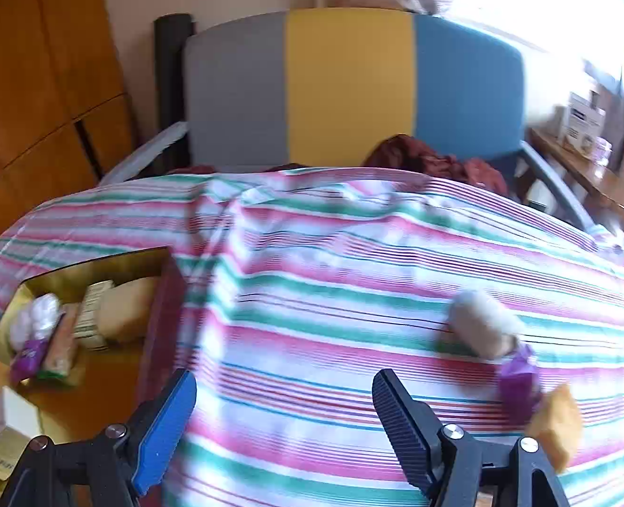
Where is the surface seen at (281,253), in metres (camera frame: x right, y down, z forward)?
(-0.034, 0.000, 0.320)

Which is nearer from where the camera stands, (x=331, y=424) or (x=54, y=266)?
(x=331, y=424)

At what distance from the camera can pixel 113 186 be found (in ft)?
1.573

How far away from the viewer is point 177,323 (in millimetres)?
239

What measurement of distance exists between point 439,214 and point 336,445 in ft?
0.989

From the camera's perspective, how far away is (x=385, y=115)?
0.777 m

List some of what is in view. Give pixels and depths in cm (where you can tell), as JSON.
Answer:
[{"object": "grey roll", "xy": [484, 324], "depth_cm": 21.5}, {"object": "purple packet", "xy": [519, 383], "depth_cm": 17.8}, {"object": "gold tin", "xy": [101, 265], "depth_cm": 26.8}, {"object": "yellow sponge", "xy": [557, 428]}, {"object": "dark red cloth", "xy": [432, 161], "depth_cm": 55.2}]

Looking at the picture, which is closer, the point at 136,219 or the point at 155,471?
the point at 155,471

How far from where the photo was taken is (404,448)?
0.238ft

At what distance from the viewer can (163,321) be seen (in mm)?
209

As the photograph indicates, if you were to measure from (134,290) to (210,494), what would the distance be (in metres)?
0.198

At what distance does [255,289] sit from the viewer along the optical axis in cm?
28.8

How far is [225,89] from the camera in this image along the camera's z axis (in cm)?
82.4

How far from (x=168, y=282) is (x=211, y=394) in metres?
0.105

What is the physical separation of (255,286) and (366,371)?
0.139m

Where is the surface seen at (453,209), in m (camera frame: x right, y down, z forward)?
(0.193, -0.064, 0.362)

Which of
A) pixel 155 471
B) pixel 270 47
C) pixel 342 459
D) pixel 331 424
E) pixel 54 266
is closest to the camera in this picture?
pixel 155 471

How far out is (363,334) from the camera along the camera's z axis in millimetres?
250
